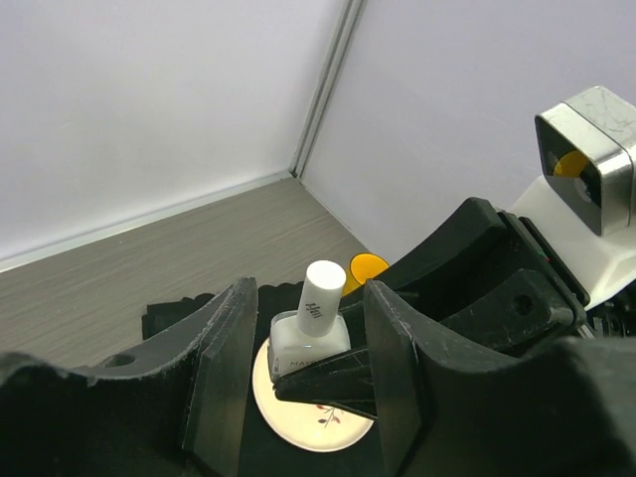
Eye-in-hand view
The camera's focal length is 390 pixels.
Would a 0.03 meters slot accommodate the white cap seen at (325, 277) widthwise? yes
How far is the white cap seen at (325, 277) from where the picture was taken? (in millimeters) 152 millimeters, roughly.
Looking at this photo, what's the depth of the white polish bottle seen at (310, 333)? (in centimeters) Close to 16.7 centimeters.
